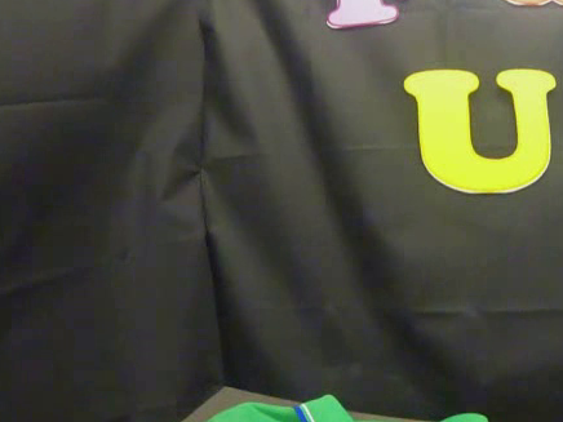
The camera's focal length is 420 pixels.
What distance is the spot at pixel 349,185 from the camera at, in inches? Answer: Roughly 35.6 in.
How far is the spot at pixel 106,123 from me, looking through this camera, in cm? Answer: 81.2 cm, roughly.
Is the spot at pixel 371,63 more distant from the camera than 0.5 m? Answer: yes
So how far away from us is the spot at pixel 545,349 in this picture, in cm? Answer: Maybe 72.3 cm.
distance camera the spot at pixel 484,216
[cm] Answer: Depth: 81.0 cm.
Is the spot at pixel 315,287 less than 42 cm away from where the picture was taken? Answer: no
